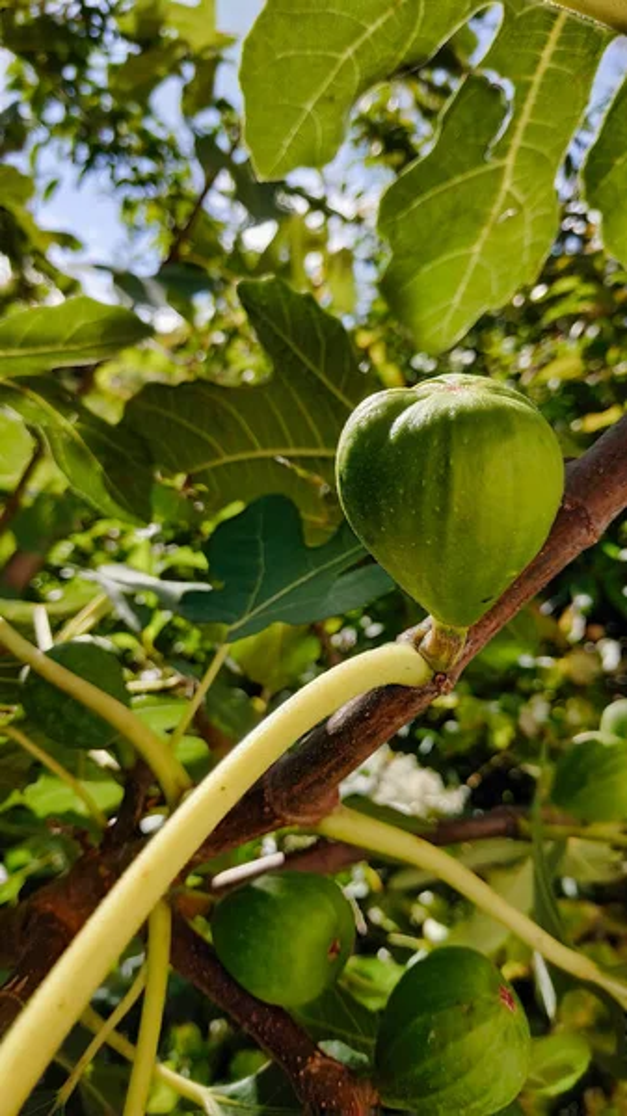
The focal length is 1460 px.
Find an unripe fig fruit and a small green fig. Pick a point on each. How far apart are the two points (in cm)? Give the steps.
Unripe fig fruit: at (451, 490), depth ≈ 27.6 cm
Small green fig: at (285, 936), depth ≈ 34.6 cm
Gap across the image ≈ 10.7 cm
Depth gap = 34.6 − 27.6 = 7.0 cm
Distance = √(gap across the image² + depth gap²) = √(10.7² + 7.0²) = 12.8 cm
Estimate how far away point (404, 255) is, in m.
0.407
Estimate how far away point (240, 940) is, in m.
0.349
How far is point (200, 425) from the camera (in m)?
0.463
